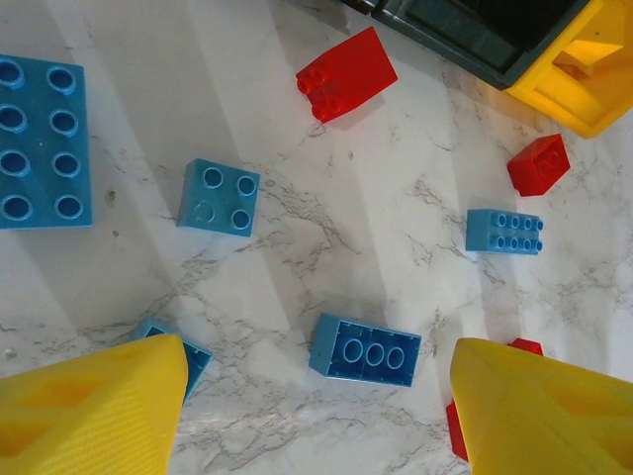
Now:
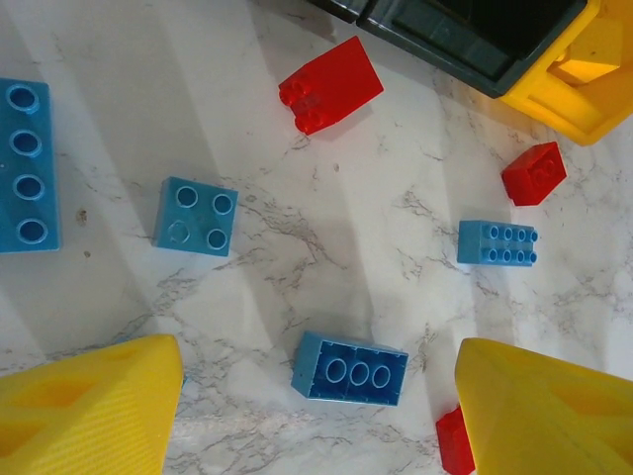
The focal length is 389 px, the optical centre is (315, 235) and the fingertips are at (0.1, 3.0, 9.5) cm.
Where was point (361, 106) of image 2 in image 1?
[376, 94]
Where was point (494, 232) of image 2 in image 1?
[501, 220]
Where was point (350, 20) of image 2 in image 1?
[365, 11]
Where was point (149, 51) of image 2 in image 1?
[175, 39]
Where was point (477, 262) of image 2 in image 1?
[485, 250]
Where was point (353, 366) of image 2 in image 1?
[369, 347]
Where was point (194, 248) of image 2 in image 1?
[219, 228]
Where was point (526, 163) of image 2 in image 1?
[531, 154]
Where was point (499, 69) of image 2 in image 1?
[507, 61]
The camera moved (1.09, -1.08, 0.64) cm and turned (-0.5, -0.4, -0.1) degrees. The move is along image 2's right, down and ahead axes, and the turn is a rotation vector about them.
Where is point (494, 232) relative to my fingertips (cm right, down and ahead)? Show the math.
Match in image 1: (501, 220)
Lens distortion: small
Corrected for the turn = (501, 220) rotated by (0.5, 0.4, 0.1) degrees = (504, 217)
Disparity in y = 217 - 232 = -15 px
Pixels from centre = 217 - 235 = -18 px
Depth = (focal length * move down - pixels from centre * move ahead) / disparity = (389 * (-1.08) - (-18) * 0.64) / (-15) = (-420.12 - (-11.52)) / (-15) = -408.6 / (-15) = 27.2 cm
Right of the camera = (x - centre x) * depth / focal length = (494 - 315) * 27.2 / 389 = 12.5 cm
Down from the camera = (y - centre y) * depth / focal length = (232 - 235) * 27.2 / 389 = -0.2 cm
Offset = (right, down, depth) - fingertips = (12.5, -0.2, 27.2) - (0.1, 3.0, 9.5) = (12.4, -3.2, 17.7) cm
Between the fingers? no
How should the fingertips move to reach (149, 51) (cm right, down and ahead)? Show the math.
Match in image 1: (175, 39)
Lens distortion: small
Corrected for the turn = (175, 39) rotated by (0.5, 0.4, 0.1) degrees = (178, 35)
Disparity in x = 178 - 149 = 29 px
Pixels from centre = 178 - 315 = -137 px
Depth = (focal length * move right - pixels from centre * move ahead) / disparity = (389 * 1.09 - (-137) * 0.64) / 29 = (424.01 - (-87.68)) / 29 = 511.69 / 29 = 17.6 cm
Right of the camera = (x - centre x) * depth / focal length = (149 - 315) * 17.6 / 389 = -7.5 cm
Down from the camera = (y - centre y) * depth / focal length = (51 - 235) * 17.6 / 389 = -8.3 cm
Offset = (right, down, depth) - fingertips = (-7.5, -8.3, 17.6) - (0.1, 3.0, 9.5) = (-7.6, -11.3, 8.1) cm
Between the fingers? no
